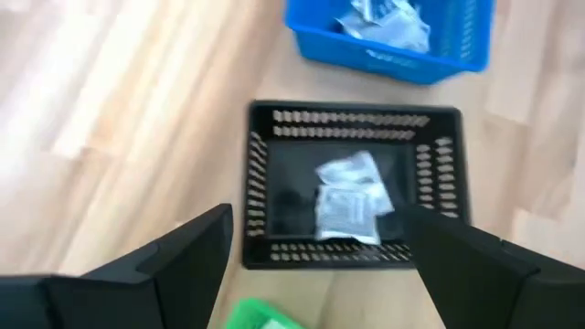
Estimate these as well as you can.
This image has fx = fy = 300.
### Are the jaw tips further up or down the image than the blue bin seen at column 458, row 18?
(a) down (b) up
a

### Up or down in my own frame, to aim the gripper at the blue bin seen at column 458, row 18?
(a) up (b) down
a

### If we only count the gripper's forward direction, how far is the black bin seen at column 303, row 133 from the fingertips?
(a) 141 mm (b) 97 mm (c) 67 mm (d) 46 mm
a

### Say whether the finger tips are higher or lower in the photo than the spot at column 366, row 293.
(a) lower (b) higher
b

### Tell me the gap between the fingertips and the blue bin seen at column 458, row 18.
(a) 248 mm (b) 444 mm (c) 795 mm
a

